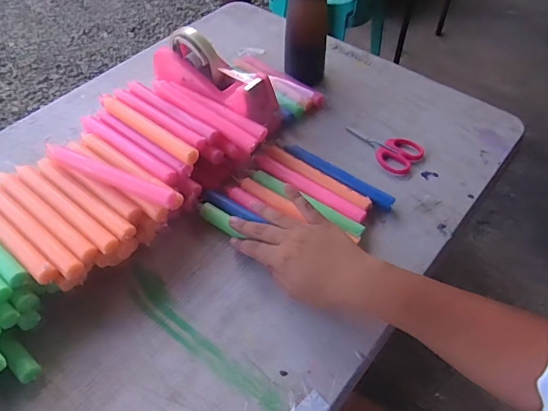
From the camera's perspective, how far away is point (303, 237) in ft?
1.392

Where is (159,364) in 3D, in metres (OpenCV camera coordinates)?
(-0.111, 0.154, 0.415)

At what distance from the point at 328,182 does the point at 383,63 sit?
28.0 centimetres

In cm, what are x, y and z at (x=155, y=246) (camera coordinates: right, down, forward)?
(-13.7, 4.7, 49.1)

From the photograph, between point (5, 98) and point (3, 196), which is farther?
point (5, 98)

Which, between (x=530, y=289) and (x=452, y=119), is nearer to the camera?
(x=452, y=119)

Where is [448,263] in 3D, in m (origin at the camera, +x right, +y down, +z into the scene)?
(0.527, 0.175, 1.287)

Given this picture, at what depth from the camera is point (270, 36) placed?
2.371 feet

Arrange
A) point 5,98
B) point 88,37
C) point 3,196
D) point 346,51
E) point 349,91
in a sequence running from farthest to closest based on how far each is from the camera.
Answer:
point 88,37, point 5,98, point 346,51, point 349,91, point 3,196

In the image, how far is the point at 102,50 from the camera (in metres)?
1.850

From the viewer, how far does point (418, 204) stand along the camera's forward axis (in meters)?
0.521

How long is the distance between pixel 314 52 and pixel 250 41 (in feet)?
0.504

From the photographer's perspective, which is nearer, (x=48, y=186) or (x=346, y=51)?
(x=48, y=186)

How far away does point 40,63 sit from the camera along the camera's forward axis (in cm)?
179.4

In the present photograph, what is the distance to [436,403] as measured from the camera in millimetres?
1040

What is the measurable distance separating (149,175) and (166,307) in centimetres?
14.2

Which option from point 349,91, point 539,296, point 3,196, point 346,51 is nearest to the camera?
point 3,196

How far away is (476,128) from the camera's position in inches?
23.90

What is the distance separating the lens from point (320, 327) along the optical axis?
0.429m

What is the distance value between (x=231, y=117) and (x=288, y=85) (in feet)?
0.423

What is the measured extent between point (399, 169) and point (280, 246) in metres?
0.216

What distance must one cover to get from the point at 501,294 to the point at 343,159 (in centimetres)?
95.0

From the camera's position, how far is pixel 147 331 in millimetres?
435
